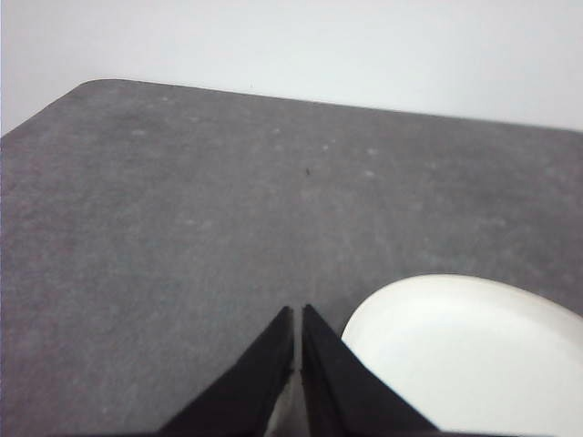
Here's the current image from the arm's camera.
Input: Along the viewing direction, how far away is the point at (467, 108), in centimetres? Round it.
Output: approx. 74 centimetres
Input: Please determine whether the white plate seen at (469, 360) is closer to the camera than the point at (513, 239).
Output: yes
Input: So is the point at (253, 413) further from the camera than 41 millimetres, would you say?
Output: yes
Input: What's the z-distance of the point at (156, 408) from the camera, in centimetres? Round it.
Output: approx. 22 centimetres
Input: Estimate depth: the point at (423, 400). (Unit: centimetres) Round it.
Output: approx. 24 centimetres
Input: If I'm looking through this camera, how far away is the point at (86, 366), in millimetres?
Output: approx. 237 millimetres
